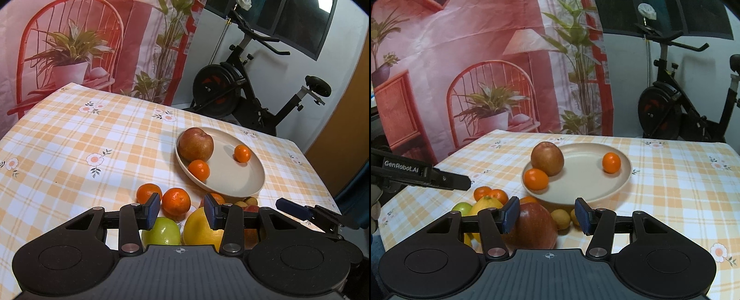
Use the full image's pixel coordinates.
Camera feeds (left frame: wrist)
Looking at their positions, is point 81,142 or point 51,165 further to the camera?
point 81,142

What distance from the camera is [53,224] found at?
0.166m

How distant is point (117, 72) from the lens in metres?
0.643

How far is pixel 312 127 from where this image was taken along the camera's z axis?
110.7 cm

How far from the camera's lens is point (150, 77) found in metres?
0.820

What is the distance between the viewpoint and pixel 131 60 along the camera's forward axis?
66.0cm

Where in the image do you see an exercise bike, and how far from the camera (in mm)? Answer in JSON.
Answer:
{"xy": [242, 92], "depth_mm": 1249}

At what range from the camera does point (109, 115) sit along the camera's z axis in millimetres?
373

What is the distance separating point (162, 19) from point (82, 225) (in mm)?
850

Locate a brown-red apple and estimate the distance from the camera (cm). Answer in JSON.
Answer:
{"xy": [196, 144], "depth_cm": 29.3}

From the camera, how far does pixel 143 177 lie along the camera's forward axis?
10.78 inches

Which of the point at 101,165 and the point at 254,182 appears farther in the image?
the point at 254,182

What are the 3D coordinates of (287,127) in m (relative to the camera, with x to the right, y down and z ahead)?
(0.933, -0.251, 1.277)

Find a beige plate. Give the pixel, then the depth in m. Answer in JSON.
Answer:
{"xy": [240, 182], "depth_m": 0.325}

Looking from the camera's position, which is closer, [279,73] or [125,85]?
[125,85]

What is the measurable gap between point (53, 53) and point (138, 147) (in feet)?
1.448

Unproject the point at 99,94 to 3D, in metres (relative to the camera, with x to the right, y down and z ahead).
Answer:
(-0.238, -0.183, 0.443)

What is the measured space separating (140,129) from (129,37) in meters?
0.481

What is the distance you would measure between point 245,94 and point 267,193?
3.665 ft

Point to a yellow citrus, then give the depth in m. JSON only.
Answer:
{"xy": [201, 229], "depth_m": 0.178}

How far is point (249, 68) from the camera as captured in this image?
1.350 metres

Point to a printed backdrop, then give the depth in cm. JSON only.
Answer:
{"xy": [92, 46], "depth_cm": 45.7}

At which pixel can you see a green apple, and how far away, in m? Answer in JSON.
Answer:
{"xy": [161, 233], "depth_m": 0.170}
